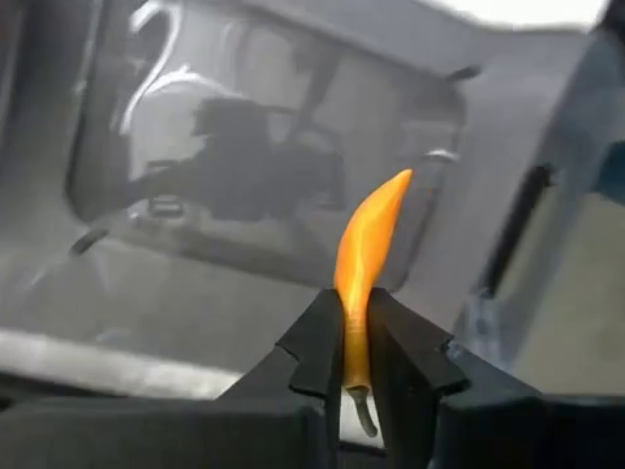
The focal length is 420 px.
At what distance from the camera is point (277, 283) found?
223 mm

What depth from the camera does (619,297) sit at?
0.98 meters

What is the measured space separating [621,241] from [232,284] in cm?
102.7

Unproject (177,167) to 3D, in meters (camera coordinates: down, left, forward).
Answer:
(-0.032, 0.064, 0.199)

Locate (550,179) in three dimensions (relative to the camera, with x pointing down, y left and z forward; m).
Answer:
(-0.032, -0.137, 0.244)

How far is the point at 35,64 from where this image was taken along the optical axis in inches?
7.02

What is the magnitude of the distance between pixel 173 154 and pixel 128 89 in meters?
0.03

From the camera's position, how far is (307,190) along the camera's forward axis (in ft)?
0.70

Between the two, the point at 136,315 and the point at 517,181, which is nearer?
the point at 136,315

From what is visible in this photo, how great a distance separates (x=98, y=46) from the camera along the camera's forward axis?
0.599 feet

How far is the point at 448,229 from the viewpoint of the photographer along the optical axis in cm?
23.7

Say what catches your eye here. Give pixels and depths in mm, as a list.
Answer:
- thin orange chili [369, 241]: 105 mm

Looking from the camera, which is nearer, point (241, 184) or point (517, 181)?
point (241, 184)

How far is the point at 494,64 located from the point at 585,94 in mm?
59

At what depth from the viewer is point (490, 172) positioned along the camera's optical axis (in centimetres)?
23.6

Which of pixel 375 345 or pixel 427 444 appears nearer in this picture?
pixel 427 444

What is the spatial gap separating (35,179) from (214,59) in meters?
0.10

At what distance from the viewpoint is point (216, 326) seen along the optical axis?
22.1 centimetres
